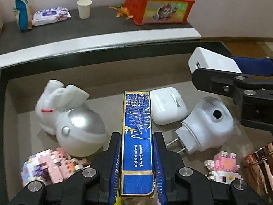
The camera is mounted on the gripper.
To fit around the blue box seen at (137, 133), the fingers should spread 1.7 centimetres.
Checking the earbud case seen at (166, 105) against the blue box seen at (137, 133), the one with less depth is the blue box.
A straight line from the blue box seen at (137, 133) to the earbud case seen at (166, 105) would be 8.9 centimetres long.
